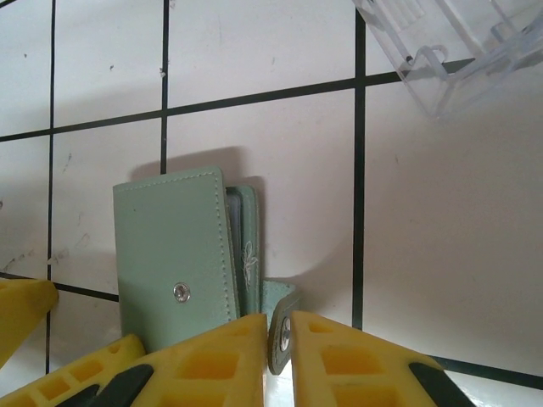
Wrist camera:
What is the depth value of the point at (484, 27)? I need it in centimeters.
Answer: Approx. 10.9 centimeters
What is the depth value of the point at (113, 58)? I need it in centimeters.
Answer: Approx. 19.1 centimeters
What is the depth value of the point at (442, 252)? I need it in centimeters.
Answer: Approx. 11.4 centimeters
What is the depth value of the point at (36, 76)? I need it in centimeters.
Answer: Approx. 22.6 centimeters
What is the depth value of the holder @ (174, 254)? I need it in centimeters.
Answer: Approx. 14.6 centimeters
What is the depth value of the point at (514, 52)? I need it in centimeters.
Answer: Approx. 10.5 centimeters
